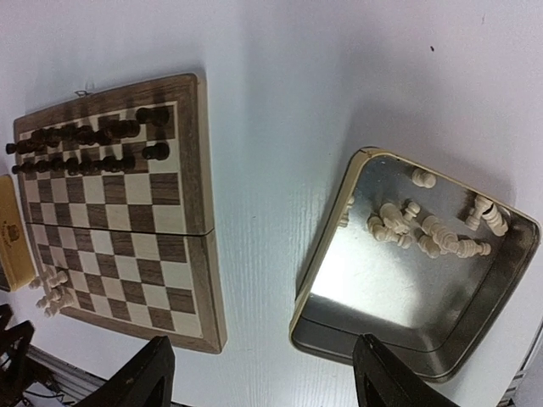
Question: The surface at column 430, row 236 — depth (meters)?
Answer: 0.229

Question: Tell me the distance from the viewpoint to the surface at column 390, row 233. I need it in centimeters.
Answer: 23.0

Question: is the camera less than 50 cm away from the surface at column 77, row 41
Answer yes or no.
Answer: yes

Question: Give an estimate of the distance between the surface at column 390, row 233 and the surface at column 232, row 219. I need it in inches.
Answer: 5.7

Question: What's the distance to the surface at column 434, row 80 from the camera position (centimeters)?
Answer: 21.1

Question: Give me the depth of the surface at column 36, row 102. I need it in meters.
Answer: 0.294

